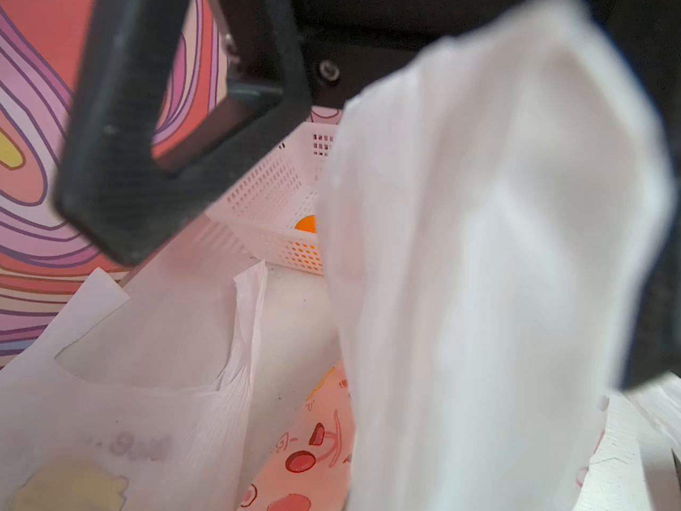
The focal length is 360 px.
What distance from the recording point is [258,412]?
39.4cm

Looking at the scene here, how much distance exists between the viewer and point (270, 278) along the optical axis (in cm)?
53.8

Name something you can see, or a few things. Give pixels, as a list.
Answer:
- white basket [271, 195]
- handle [477, 283]

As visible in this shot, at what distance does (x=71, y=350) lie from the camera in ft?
1.612

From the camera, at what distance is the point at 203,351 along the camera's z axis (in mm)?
462

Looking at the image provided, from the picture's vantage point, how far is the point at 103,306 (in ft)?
1.723

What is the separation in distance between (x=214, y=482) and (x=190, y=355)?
0.152 meters

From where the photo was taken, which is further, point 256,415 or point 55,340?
point 55,340

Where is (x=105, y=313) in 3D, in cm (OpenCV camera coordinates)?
(-31.4, 7.5, 52.6)

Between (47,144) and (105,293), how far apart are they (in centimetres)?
18.6

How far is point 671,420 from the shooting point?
0.478 feet

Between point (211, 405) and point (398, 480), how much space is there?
1.297 feet

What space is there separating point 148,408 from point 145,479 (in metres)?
0.071

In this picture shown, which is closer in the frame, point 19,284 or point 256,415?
point 256,415

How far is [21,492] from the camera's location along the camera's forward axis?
1.227 ft

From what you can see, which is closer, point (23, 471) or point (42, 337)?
point (23, 471)

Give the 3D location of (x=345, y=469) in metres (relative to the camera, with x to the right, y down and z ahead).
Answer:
(0.006, 0.158, 0.279)

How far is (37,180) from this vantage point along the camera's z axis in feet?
1.606
